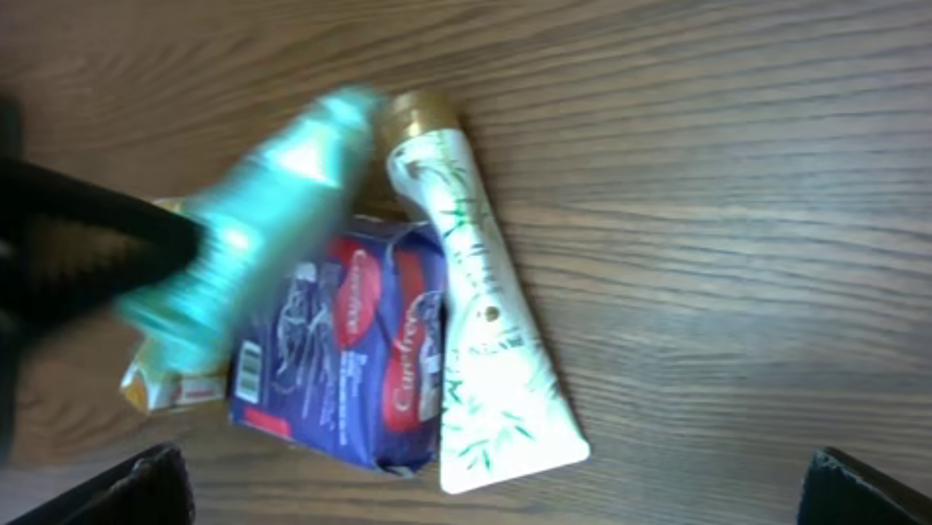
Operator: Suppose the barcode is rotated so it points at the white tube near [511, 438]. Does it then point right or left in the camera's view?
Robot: right
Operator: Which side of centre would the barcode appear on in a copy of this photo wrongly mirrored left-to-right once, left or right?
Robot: right
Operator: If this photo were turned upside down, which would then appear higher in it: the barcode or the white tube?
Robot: the white tube
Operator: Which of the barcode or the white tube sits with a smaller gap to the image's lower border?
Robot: the white tube
